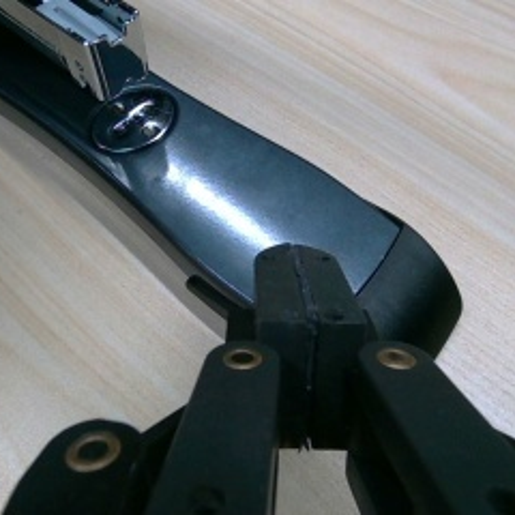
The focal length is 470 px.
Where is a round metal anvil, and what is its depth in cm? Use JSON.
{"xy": [134, 116], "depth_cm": 14.0}
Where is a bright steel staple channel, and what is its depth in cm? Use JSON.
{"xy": [86, 37], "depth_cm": 11.5}
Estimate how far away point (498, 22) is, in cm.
19.2
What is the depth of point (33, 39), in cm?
13.1
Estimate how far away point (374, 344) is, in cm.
7.4
